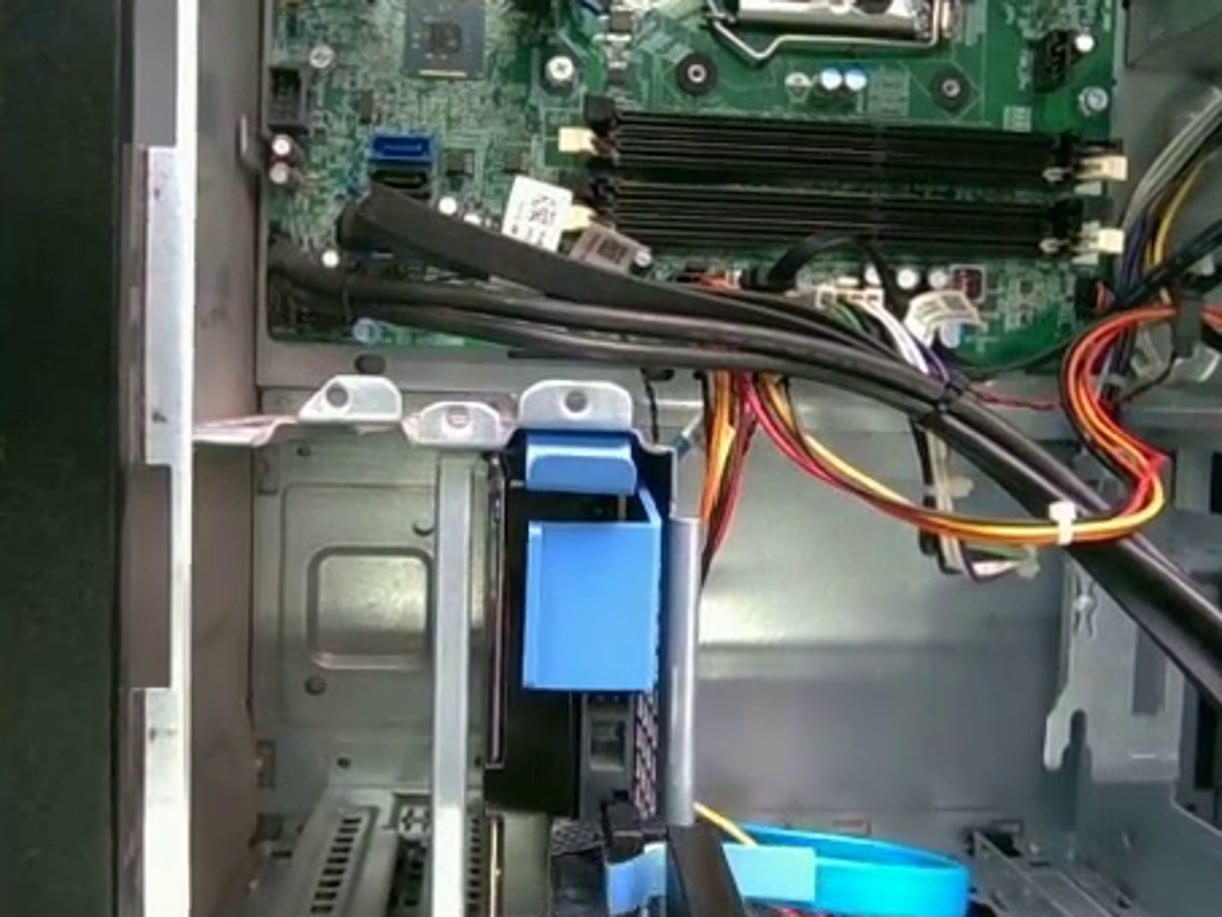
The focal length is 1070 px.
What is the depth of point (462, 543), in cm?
16.8
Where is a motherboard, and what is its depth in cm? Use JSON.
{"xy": [654, 31], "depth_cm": 30.2}
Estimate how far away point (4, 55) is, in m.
0.14
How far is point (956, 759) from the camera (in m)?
0.34
